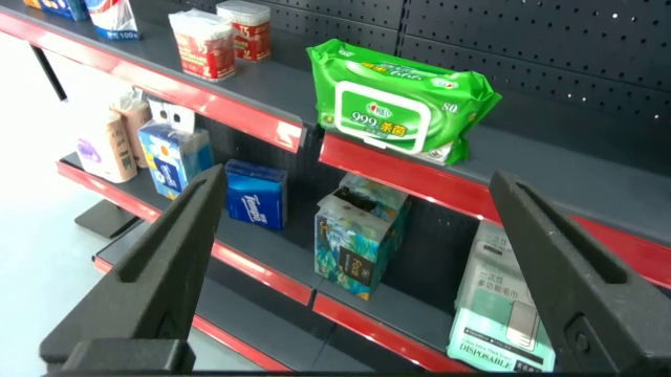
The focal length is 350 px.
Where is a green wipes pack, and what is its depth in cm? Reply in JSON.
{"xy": [404, 100], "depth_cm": 37.0}
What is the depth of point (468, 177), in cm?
40.0
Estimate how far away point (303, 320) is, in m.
1.07
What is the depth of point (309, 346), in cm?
101.5
